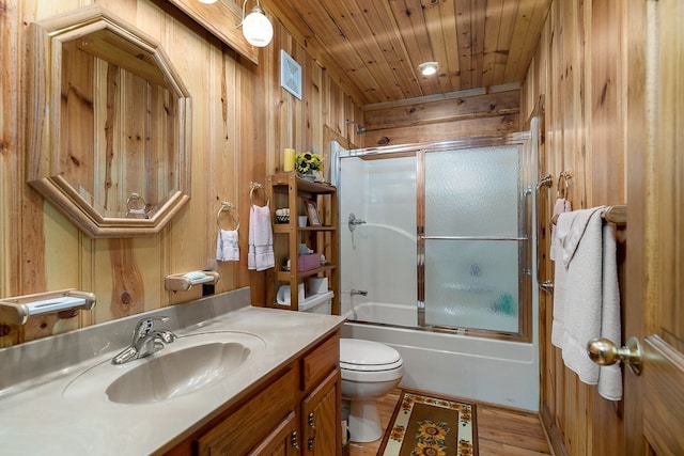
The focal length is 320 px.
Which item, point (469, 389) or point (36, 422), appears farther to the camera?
point (469, 389)

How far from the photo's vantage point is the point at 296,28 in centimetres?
204

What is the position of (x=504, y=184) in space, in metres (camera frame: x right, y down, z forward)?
(1.20, -0.32, 2.34)

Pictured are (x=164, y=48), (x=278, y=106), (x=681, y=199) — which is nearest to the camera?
(x=681, y=199)

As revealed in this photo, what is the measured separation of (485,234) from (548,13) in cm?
141

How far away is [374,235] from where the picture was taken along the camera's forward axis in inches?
112

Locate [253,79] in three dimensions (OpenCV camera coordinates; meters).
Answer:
(-0.47, -0.78, 1.68)

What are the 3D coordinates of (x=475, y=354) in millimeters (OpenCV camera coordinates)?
(915, 868, 2189)

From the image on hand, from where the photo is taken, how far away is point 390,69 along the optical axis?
261 cm

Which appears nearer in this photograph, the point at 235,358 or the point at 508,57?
the point at 235,358

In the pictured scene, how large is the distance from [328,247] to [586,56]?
1.76 metres

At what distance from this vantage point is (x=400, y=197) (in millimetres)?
2789

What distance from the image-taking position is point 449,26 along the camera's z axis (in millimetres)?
2016

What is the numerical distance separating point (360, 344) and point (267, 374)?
1237 mm

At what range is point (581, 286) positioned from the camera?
0.92m

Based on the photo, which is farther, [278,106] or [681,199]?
[278,106]

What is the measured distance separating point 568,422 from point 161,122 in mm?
2127

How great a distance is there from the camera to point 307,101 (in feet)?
7.29

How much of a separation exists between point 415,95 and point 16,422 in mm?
3316

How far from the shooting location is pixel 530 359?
2070 mm

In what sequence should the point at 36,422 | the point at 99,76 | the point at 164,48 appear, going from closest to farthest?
the point at 36,422, the point at 99,76, the point at 164,48

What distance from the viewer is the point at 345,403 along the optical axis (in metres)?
1.92

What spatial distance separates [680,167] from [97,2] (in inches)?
58.5
